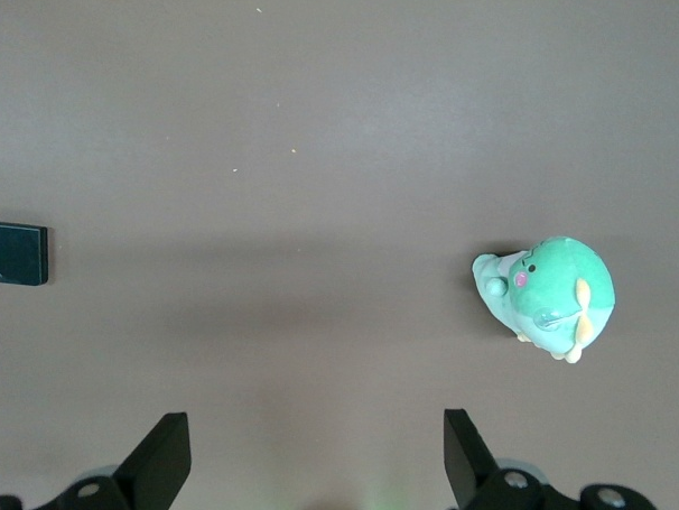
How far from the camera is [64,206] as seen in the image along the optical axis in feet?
1.976

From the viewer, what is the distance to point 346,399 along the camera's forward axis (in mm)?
641

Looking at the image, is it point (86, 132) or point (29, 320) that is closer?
point (86, 132)

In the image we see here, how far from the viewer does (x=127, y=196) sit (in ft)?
1.957

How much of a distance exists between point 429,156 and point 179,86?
339 millimetres

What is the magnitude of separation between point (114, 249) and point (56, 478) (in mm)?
393

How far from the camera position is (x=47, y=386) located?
25.78 inches

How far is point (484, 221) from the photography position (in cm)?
58.6

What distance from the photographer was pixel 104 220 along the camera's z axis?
1.981 feet

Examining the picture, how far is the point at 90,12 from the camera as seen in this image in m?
0.556

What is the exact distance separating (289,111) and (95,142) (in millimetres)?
266

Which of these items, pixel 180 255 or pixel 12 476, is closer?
pixel 180 255

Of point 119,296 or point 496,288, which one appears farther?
point 119,296

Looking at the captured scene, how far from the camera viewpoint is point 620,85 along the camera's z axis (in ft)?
1.796

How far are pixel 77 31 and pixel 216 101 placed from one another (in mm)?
196

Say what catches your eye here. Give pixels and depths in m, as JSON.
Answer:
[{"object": "phone", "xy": [19, 253], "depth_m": 0.597}]

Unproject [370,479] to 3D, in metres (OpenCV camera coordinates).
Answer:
(0.048, 0.348, 0.665)

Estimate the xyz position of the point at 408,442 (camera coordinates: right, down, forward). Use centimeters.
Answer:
(10.5, 28.4, 65.1)
